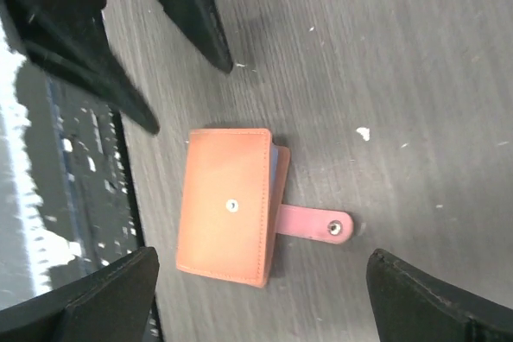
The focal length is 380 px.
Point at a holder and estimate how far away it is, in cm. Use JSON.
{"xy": [260, 281], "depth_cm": 24.9}
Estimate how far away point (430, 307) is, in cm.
9.1
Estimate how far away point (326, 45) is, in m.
0.26
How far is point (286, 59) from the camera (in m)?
0.27
